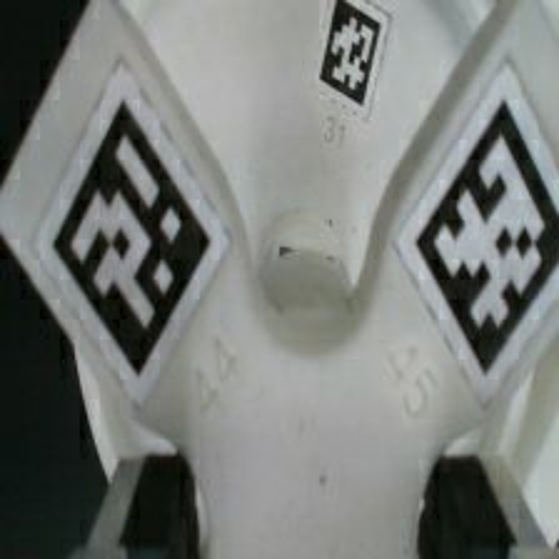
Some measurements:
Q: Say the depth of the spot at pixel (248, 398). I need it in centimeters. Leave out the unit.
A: 7.2
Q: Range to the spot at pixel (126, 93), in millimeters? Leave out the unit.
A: 62
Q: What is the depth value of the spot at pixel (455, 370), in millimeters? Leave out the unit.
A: 70
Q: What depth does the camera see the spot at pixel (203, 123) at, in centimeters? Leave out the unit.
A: 17.7
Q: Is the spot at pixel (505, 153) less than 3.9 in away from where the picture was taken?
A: Yes.
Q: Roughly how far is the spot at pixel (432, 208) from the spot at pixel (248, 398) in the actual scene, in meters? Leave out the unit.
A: 0.037
